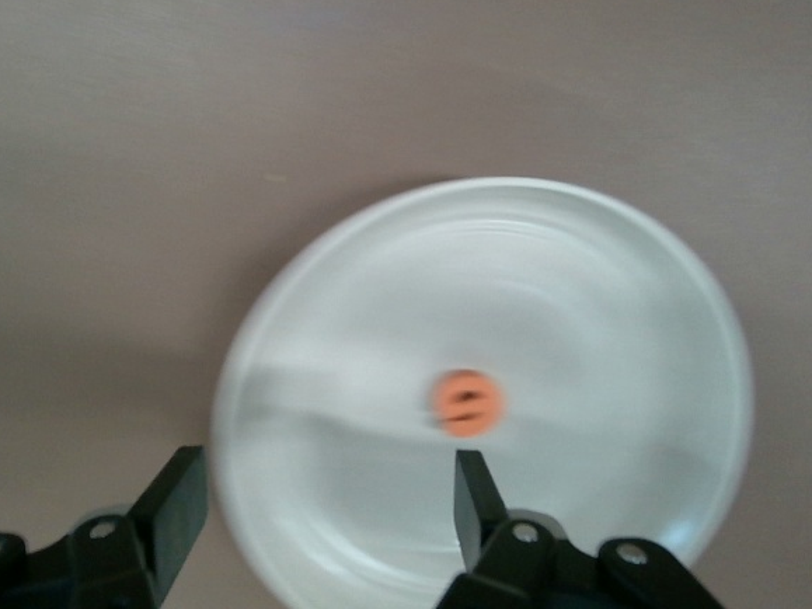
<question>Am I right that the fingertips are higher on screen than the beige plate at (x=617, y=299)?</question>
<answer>no</answer>
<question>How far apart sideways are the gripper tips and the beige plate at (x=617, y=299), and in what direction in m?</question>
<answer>right: 0.107 m</answer>
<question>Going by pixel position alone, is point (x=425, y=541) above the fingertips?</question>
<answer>no</answer>
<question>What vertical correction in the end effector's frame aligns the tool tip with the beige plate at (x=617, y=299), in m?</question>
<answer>up: 0.045 m</answer>
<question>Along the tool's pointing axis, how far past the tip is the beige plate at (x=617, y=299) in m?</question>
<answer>0.049 m</answer>
